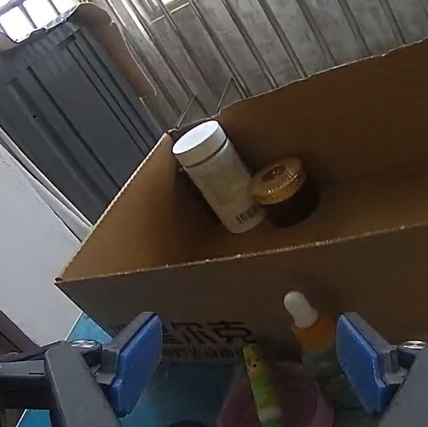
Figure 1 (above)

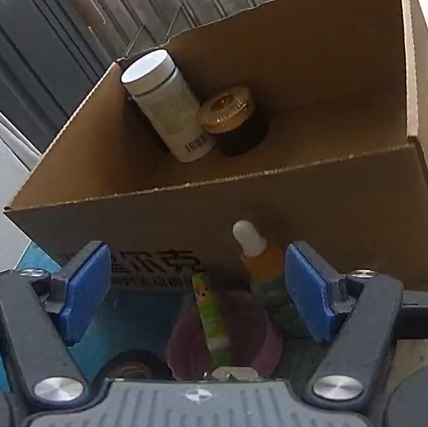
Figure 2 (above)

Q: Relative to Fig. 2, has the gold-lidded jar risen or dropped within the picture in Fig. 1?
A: dropped
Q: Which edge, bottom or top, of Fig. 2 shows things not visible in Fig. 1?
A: bottom
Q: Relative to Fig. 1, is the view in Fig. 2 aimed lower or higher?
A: lower
